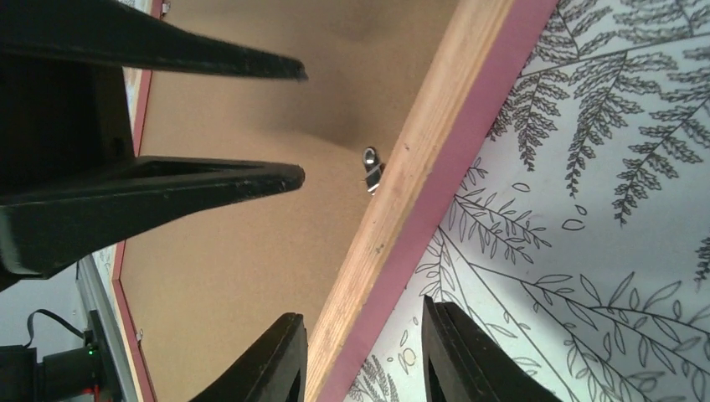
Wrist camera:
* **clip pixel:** (x=371, y=167)
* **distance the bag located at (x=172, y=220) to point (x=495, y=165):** can't see any bag
